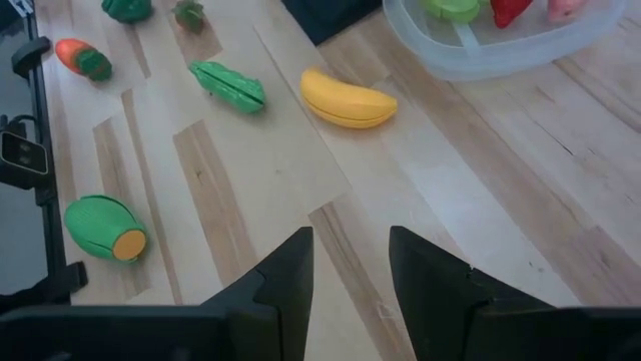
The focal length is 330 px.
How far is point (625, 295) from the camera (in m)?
0.208
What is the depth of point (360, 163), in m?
0.283
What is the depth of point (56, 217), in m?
0.339
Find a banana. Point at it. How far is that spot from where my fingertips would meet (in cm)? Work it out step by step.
Where the fingertips would meet: at (353, 238), depth ≈ 10.9 cm
Banana: at (355, 106), depth ≈ 27.1 cm
Ahead = object depth - fingertip depth = 27.1 - 10.9 = 16.2 cm
Right of the fingertips ≈ 1.7 cm
Down from the fingertips ≈ -8.1 cm
Straight-line distance = sqrt(ahead^2 + right^2 + down^2) = sqrt(16.2^2 + 1.7^2 + (-8.1)^2) = 18.2 cm
